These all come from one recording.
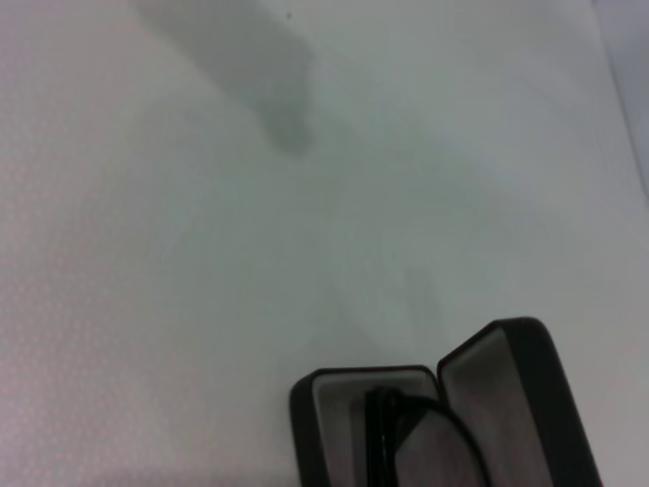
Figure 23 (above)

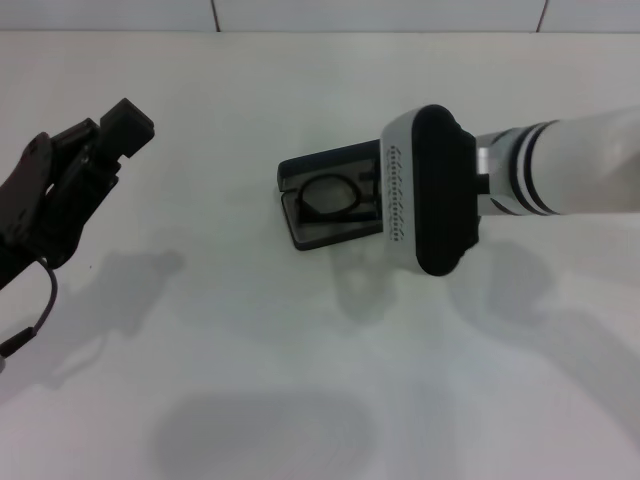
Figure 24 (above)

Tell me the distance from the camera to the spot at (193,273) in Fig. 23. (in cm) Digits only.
18.7
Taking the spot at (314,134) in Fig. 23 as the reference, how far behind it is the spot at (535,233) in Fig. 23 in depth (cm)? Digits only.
7.4
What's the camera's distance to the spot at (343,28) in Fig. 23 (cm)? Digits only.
27.9
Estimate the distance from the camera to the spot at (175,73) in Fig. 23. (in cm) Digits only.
21.0
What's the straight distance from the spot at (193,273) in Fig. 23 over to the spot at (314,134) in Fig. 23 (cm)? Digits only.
8.3
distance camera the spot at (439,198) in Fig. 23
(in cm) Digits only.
27.6
